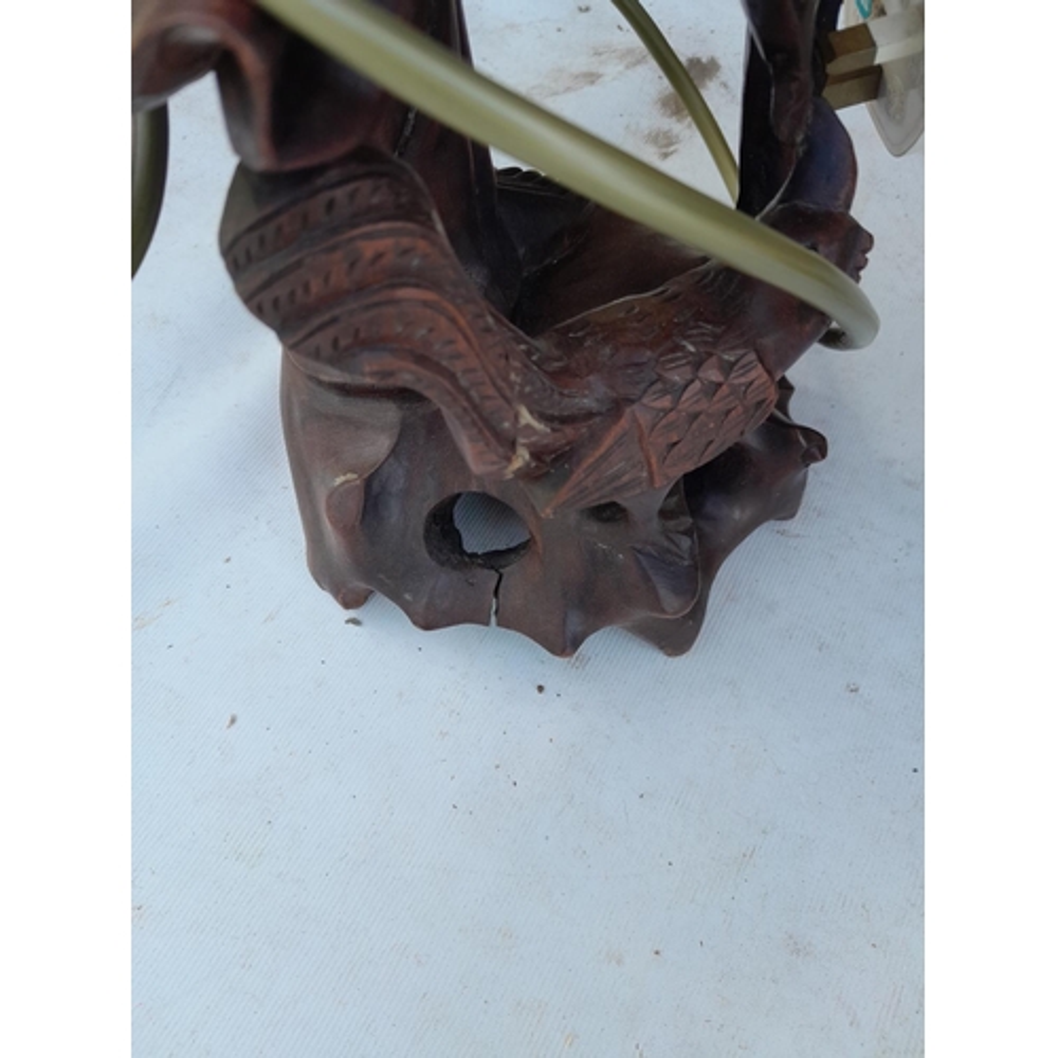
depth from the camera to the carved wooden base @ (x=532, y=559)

Around 0.443 m.

